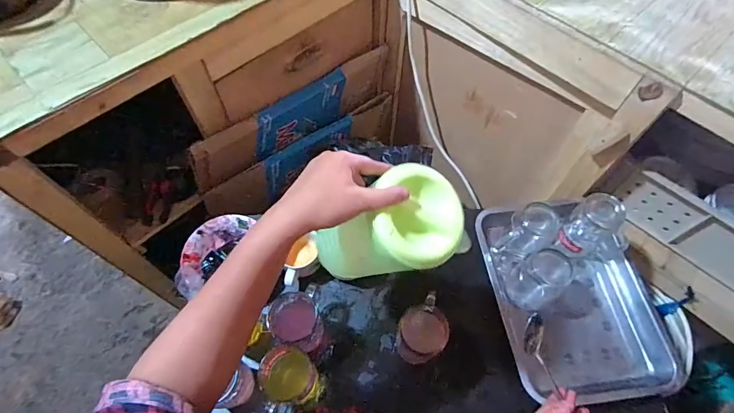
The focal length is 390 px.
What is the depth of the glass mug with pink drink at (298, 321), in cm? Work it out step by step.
Edges: (304, 291), (304, 351)
Physical size ≈ 9.7 cm
Apparent size = 351 − 291 = 60 px
Distance from the camera = focal length × physical size ÷ apparent size = 390 × 9.7 ÷ 60 = 63.0 cm
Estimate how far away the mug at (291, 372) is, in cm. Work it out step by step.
Edges: (257, 379), (324, 380)
Physical size ≈ 10.3 cm
Apparent size = √((324 − 257)² + (380 − 379)²) = 67 px
Distance from the camera = focal length × physical size ÷ apparent size = 390 × 10.3 ÷ 67 = 60.0 cm
